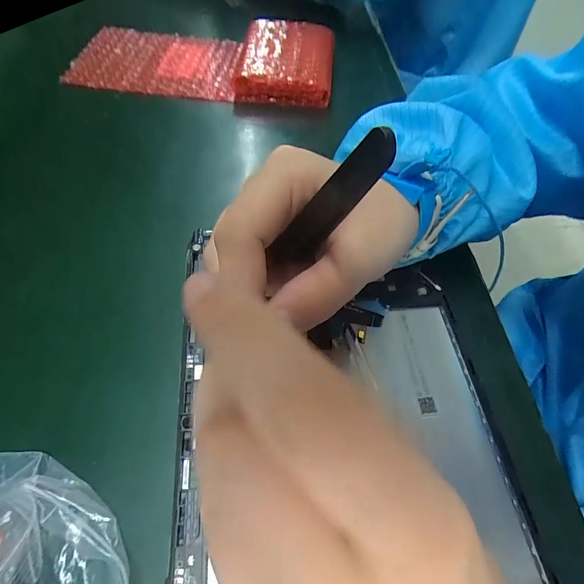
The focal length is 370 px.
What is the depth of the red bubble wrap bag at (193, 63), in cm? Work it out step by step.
Opposite edges: (81, 51), (333, 68)
Actual size ≈ 26.2 cm
Size in the image = sqrt((333 - 81)^2 + (68 - 51)^2) = 253 px
Depth = focal length * actual size / size in the image = 370 * 26.2 / 253 = 38.3 cm
